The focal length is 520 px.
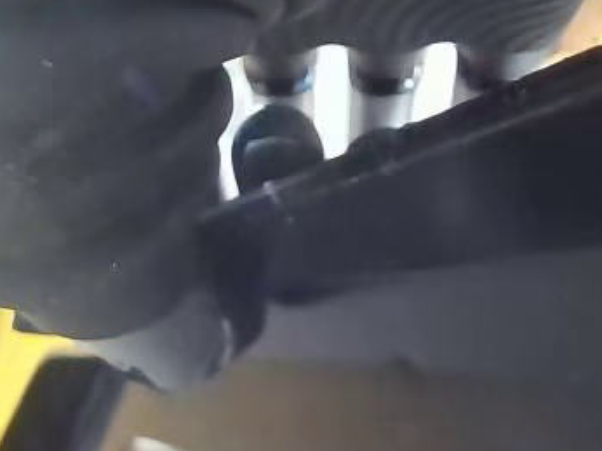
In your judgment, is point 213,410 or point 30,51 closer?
point 30,51

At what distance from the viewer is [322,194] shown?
7.2cm

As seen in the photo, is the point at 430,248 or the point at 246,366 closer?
the point at 430,248

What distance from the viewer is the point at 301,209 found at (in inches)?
2.95

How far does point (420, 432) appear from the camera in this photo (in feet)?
0.23

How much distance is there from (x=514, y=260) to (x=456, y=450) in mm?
26

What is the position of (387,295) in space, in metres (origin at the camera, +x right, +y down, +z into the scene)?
(0.012, 0.010, 0.071)

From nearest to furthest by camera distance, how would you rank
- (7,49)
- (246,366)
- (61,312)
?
(7,49) → (61,312) → (246,366)

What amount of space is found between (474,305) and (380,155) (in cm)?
2.2

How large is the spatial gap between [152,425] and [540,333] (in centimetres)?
8.0

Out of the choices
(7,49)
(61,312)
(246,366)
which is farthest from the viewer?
(246,366)

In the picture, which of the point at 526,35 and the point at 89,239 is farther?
the point at 526,35

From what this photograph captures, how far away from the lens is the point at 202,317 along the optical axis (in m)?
0.07

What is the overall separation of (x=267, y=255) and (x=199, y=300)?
0.046ft

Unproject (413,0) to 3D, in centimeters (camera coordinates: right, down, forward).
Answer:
(1.3, -2.6, 6.4)

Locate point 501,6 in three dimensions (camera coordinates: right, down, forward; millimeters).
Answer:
(24, -26, 65)

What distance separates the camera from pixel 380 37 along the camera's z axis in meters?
0.07

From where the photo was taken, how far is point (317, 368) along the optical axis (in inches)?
3.09

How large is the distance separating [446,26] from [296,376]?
0.176 ft

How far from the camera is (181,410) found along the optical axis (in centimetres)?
10.1

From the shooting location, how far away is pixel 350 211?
0.07m

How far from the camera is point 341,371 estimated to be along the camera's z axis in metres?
0.08
